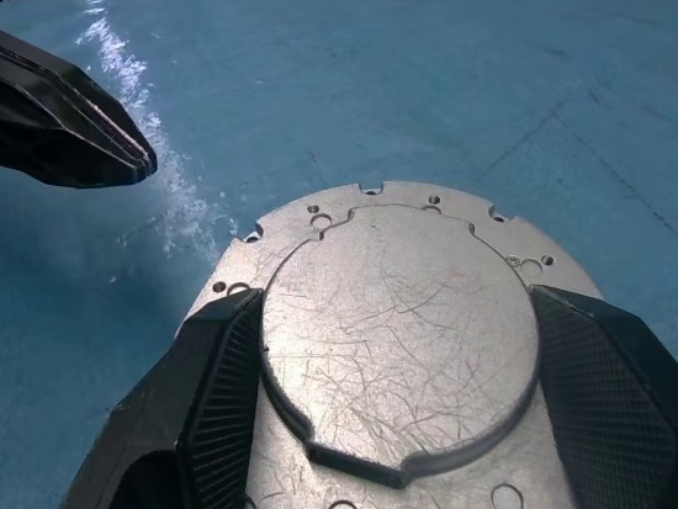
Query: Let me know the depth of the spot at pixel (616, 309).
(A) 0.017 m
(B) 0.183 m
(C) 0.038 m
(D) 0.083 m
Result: (D) 0.083 m
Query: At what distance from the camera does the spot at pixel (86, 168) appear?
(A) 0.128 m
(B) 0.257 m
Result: (A) 0.128 m
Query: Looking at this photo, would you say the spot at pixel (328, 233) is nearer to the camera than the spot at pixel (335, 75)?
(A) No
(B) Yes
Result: (B) Yes
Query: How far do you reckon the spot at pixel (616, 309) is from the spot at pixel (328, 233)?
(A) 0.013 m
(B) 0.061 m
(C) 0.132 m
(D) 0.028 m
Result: (B) 0.061 m
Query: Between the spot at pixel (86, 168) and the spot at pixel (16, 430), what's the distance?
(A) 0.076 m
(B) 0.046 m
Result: (A) 0.076 m
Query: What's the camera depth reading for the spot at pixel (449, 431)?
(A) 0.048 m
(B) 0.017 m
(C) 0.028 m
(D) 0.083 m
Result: (D) 0.083 m
